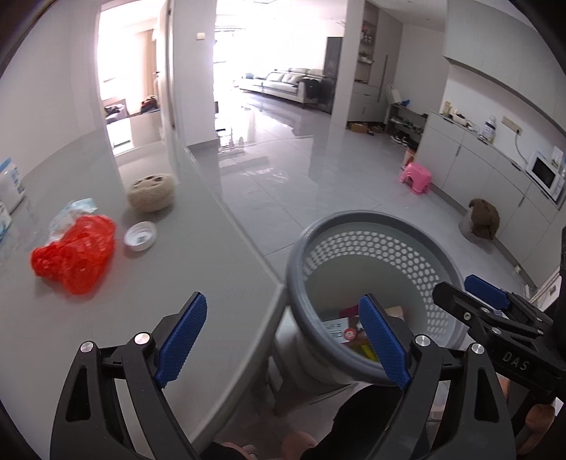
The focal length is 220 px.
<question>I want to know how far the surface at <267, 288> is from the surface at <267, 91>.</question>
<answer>562.1cm</answer>
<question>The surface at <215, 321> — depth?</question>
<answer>16.8cm</answer>
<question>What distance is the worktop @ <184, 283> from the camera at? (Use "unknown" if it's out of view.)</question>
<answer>19.0cm</answer>
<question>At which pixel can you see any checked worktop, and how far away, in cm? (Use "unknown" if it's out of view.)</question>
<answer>unknown</answer>
